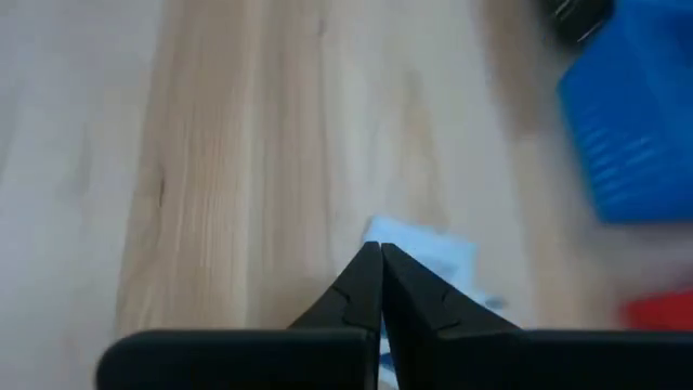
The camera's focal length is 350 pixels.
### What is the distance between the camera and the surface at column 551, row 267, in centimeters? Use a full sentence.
Seen from the camera, the surface at column 551, row 267 lies at a depth of 16.7 cm.

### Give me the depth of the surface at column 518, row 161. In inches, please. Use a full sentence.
Looking through the camera, the surface at column 518, row 161 is about 7.2 in away.

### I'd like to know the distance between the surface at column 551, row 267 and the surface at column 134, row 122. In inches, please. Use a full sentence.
As the crow flies, the surface at column 551, row 267 to the surface at column 134, row 122 is 7.7 in.

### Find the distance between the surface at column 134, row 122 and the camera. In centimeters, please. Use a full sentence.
The surface at column 134, row 122 lies at roughly 14.0 cm from the camera.

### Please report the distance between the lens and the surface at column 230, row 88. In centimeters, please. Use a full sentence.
The distance between the lens and the surface at column 230, row 88 is 15.5 cm.

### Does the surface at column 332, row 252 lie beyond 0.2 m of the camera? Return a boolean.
False

